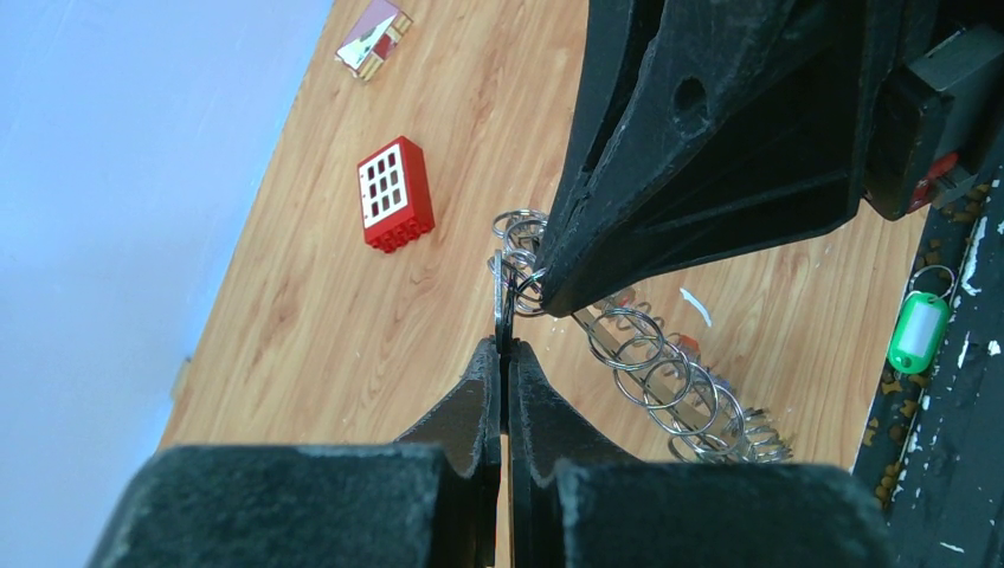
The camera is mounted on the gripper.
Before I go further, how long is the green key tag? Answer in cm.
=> 4.7 centimeters
